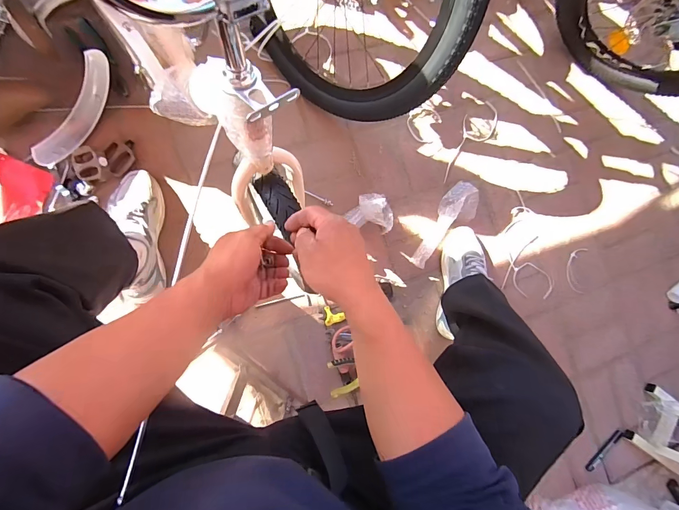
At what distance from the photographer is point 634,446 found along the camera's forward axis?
3.095 feet

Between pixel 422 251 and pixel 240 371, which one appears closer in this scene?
pixel 240 371

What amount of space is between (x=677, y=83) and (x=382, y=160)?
2.614 feet

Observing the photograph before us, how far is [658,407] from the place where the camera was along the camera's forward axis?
955 millimetres

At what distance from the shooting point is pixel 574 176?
983 millimetres

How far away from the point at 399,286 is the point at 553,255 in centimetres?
44.1

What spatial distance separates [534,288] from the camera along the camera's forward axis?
3.075ft

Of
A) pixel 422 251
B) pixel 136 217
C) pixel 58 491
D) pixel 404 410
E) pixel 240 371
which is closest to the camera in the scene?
pixel 58 491

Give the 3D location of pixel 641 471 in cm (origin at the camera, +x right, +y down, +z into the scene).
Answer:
(81.5, 58.3, 95.1)

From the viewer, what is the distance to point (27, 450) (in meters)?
0.20

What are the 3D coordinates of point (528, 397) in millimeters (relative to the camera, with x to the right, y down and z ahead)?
(230, 173, 428)

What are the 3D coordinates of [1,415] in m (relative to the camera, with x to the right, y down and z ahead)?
(-0.200, 0.095, 0.208)

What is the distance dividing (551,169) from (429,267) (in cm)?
44.0

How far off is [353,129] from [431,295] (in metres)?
0.46

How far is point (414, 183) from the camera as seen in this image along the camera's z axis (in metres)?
0.90

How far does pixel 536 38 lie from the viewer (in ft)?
3.18

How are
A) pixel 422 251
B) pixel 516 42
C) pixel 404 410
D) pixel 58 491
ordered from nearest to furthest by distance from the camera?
pixel 58 491 < pixel 404 410 < pixel 422 251 < pixel 516 42

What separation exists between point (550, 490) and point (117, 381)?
109.3cm

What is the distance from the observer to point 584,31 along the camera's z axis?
3.053 ft

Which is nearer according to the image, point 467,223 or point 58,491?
point 58,491

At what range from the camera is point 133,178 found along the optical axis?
727 millimetres

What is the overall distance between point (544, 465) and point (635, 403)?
31.88 inches

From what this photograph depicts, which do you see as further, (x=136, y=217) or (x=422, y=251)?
(x=422, y=251)
